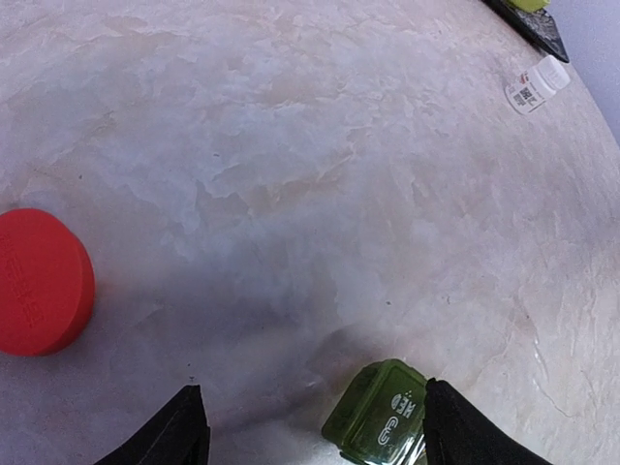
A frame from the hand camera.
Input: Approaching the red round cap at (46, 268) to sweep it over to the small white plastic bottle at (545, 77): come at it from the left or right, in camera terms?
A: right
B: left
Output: B
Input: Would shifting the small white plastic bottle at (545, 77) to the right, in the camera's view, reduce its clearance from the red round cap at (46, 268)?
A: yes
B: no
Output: B
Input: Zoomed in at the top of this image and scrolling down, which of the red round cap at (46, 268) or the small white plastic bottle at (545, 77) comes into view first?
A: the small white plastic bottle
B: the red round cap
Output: A
